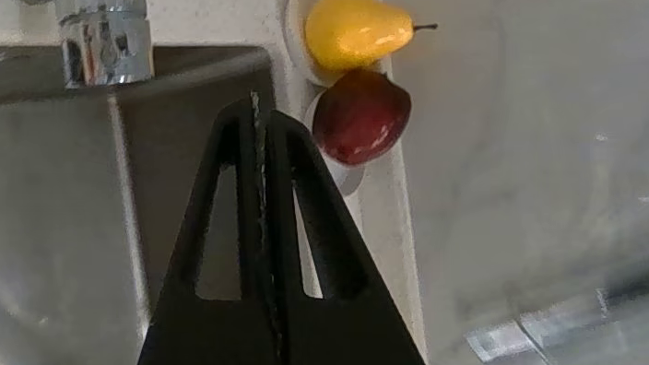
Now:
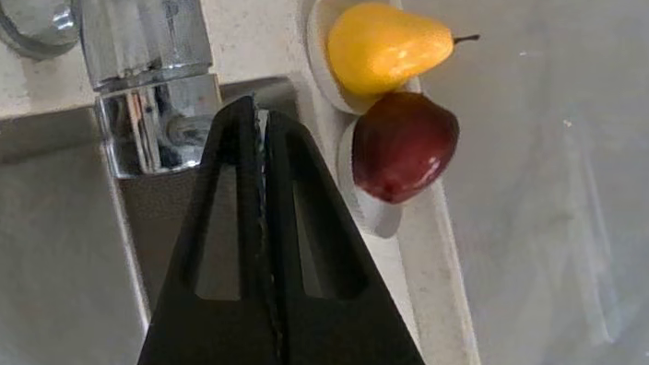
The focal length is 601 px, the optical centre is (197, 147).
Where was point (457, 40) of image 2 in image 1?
[417, 27]
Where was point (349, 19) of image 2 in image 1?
[326, 2]
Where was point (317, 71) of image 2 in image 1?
[292, 45]
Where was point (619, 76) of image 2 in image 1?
[559, 70]
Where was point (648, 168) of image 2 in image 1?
[577, 154]
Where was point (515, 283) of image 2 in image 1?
[458, 250]
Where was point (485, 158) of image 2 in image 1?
[441, 137]
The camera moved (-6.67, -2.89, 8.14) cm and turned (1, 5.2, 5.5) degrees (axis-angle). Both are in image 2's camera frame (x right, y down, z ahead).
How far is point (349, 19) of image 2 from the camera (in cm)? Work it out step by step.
Match in image 1: (326, 2)
Lens distortion: small
Without the rotation = (326, 2) rotated by (-1, -5.2, -5.5) degrees = (256, 6)
Disparity in x = 256 - 349 = -93 px
Pixels from centre = 256 - 197 = 59 px
Depth = (focal length × move right - pixels from centre × move ahead) / disparity = (601 × (-6.67) - 59 × 8.14) / (-93) = (-4008.67 - 480.26) / (-93) = -4488.93 / (-93) = 48.3 cm
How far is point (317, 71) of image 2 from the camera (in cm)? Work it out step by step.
Match in image 1: (292, 45)
Lens distortion: small
Without the rotation = (292, 45) rotated by (-1, -5.2, -5.5) degrees = (227, 51)
Disparity in x = 227 - 317 = -90 px
Pixels from centre = 227 - 197 = 30 px
Depth = (focal length × move right - pixels from centre × move ahead) / disparity = (601 × (-6.67) - 30 × 8.14) / (-90) = (-4008.67 - 244.2) / (-90) = -4252.87 / (-90) = 47.3 cm
